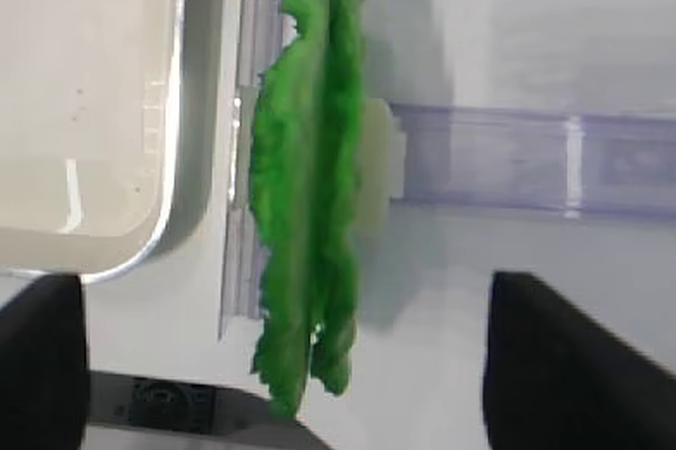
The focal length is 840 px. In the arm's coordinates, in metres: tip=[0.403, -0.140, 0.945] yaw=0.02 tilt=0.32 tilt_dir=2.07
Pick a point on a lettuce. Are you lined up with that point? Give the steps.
Lettuce: at (316, 183)
Spot straight below the gripper: (325, 245)
Offset right in the image ~ -0.003 m
Offset up in the image ~ 0.014 m
Image right, in the arm's axes = (cos(yaw), sin(yaw)) = (cos(0.02), sin(0.02)) = (1.000, 0.020)
Image up, in the arm's axes = (-sin(yaw), cos(yaw)) = (-0.020, 1.000)
Move = offset right * image right + offset up * image up = -0.003 * (1.000, 0.020) + 0.014 * (-0.020, 1.000) = (-0.003, 0.014) m
New position = tip + move = (0.403, -0.140) + (-0.003, 0.014) = (0.400, -0.126) m
Distance to move = sqrt((-0.003)**2 + 0.014**2) = 0.014 m
Lined up (within 0.02 m)? 0.014 < 0.02, so yes
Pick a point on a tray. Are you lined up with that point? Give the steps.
Tray: at (102, 235)
Spot straight below the gripper: (325, 245)
Offset right in the image ~ -0.089 m
Offset up in the image ~ -0.020 m
Image right, in the arm's axes = (cos(yaw), sin(yaw)) = (cos(0.02), sin(0.02)) = (1.000, 0.020)
Image up, in the arm's axes = (-sin(yaw), cos(yaw)) = (-0.020, 1.000)
Move = offset right * image right + offset up * image up = -0.089 * (1.000, 0.020) + (-0.020) * (-0.020, 1.000) = (-0.089, -0.022) m
New position = tip + move = (0.403, -0.140) + (-0.089, -0.022) = (0.314, -0.162) m
Distance to move = sqrt((-0.089)**2 + (-0.022)**2) = 0.092 m
Lined up (within 0.02 m)? 0.092 >= 0.02, so no
